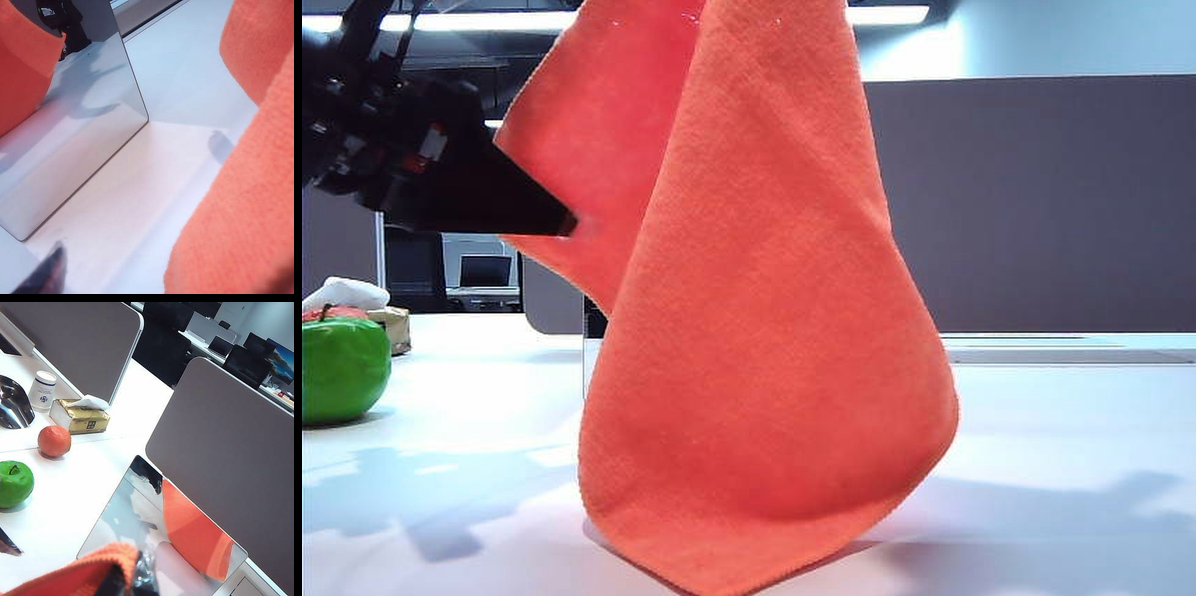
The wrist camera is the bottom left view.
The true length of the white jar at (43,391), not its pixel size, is 11 cm.
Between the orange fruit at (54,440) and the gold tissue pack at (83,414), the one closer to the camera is the orange fruit.
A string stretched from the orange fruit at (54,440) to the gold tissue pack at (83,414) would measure 17 cm.
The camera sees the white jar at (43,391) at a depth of 77 cm.
